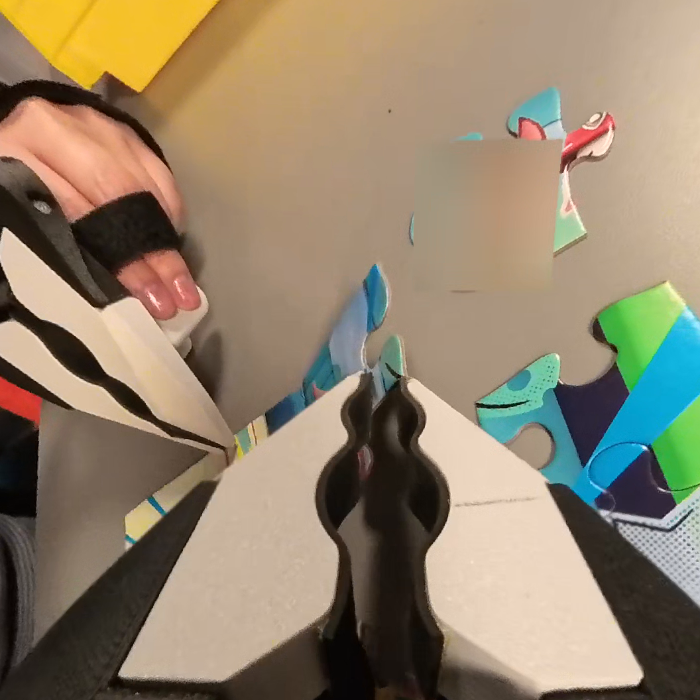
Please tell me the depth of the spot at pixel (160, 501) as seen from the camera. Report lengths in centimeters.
23.3 centimeters.

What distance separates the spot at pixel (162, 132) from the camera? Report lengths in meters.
0.377 meters.

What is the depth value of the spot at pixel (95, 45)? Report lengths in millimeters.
389 millimeters.

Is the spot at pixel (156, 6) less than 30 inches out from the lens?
Yes.

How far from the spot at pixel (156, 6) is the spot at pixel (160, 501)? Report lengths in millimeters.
314 millimeters.

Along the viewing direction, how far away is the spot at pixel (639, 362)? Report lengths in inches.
5.1 inches.

